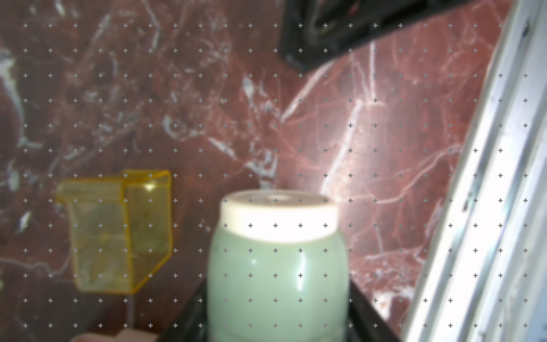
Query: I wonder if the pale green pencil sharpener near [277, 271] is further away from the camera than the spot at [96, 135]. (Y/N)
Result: N
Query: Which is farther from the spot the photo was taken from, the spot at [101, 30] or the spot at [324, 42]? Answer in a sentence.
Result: Depth comparison of the spot at [101, 30] and the spot at [324, 42]: the farther is the spot at [101, 30].
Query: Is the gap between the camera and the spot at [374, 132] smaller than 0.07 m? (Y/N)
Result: N
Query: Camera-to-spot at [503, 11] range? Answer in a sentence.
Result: The camera is separated from the spot at [503, 11] by 0.147 m.
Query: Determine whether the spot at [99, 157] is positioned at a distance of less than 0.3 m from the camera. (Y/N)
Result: Y
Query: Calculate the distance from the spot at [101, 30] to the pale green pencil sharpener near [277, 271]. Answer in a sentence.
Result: The distance from the spot at [101, 30] to the pale green pencil sharpener near [277, 271] is 0.190 m.
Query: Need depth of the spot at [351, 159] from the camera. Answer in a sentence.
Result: The distance from the camera to the spot at [351, 159] is 0.149 m.
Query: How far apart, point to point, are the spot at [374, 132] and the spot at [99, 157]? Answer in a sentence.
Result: The distance separating the spot at [374, 132] and the spot at [99, 157] is roughly 0.204 m.
